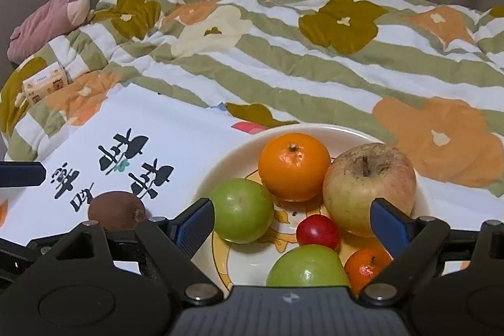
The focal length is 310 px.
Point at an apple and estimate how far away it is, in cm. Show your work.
Location: (370, 171)
Opposite edges: (328, 213), (410, 162)
Apparent size = sqrt((410 - 328)**2 + (213 - 162)**2) = 97 px
Real size ~ 7.0 cm
Depth = focal length * real size / apparent size = 310 * 7.0 / 97 = 22.4 cm
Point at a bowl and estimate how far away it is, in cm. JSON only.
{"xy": [229, 264], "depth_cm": 22.4}
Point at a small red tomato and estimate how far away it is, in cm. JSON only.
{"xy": [318, 228], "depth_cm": 21.6}
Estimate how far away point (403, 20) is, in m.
0.743
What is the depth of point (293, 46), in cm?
80.4
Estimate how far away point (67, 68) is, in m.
0.789
